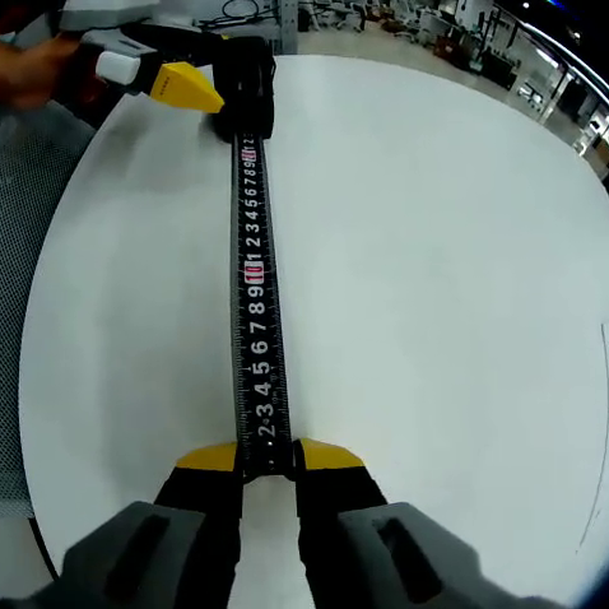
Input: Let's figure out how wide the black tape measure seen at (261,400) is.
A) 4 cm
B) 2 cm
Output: B)
